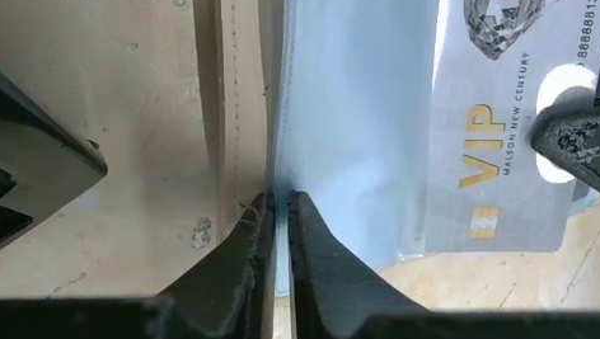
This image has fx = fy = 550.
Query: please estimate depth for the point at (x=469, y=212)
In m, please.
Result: I'd say 0.180 metres.
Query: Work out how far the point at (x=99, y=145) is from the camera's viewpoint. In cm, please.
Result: It's roughly 12.9 centimetres from the lens.
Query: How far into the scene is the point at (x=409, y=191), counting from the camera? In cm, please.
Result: Depth: 17.1 centimetres.
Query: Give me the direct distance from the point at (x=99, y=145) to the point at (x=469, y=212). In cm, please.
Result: About 11.6 centimetres.
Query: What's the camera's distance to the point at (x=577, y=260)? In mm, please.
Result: About 236 millimetres.
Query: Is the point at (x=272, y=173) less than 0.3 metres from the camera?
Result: Yes.
